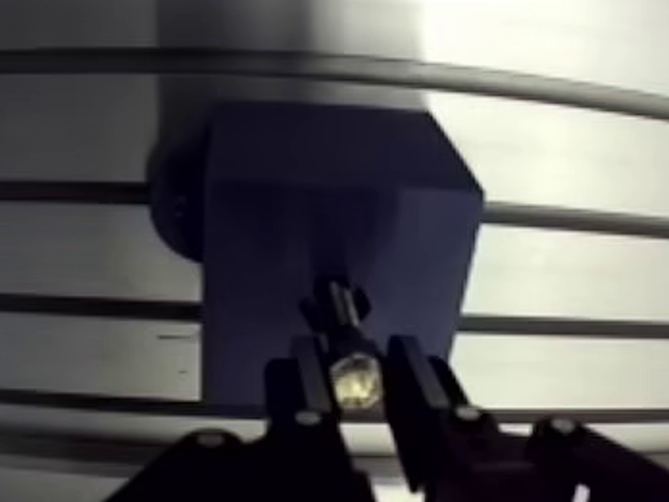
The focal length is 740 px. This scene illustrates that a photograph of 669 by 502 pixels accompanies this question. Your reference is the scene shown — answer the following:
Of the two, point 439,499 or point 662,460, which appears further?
point 662,460

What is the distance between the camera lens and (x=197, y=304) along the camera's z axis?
0.950ft

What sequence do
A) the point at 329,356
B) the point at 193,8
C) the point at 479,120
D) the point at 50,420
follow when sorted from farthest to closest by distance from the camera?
the point at 50,420 → the point at 479,120 → the point at 193,8 → the point at 329,356

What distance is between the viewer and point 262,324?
0.206m

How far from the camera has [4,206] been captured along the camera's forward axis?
256 mm

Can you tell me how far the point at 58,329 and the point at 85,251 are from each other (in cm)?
4.0

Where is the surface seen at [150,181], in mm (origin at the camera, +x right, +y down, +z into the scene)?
(-65, -25, 256)

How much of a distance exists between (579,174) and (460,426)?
0.164 meters

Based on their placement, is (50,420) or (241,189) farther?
(50,420)

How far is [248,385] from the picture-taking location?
21.4 centimetres

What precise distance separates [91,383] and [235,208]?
150 mm

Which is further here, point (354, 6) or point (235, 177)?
point (354, 6)

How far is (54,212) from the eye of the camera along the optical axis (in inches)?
10.21

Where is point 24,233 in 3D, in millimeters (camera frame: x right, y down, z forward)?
(-117, -7, 262)

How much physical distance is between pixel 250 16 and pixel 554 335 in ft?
0.597

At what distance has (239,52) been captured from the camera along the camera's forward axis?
0.243m

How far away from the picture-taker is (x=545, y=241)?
0.284 m

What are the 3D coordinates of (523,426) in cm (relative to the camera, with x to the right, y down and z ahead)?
(9.1, 8.1, 33.5)

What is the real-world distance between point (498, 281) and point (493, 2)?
110 millimetres

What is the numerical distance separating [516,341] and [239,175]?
16.7cm

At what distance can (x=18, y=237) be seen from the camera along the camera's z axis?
0.262m

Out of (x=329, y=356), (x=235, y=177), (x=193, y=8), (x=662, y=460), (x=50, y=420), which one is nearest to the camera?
(x=329, y=356)

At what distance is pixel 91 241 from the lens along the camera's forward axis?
0.267 meters
